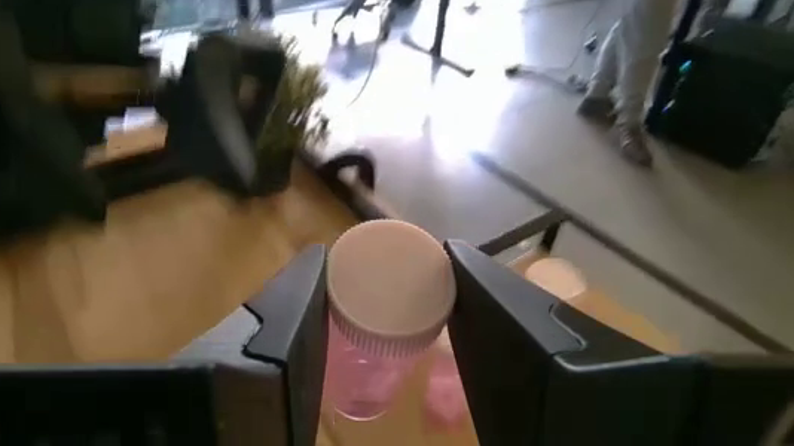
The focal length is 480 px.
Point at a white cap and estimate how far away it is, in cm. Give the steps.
Pixel: (391, 287)
Opposite edges: (391, 220), (391, 356)
Apparent size = 356 - 220 = 136 px
Actual size ≈ 2.7 cm
Distance = focal length × actual size / apparent size = 480 × 2.7 / 136 = 9.5 cm
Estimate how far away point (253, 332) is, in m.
0.065
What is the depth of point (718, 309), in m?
1.621
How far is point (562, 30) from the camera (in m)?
3.843
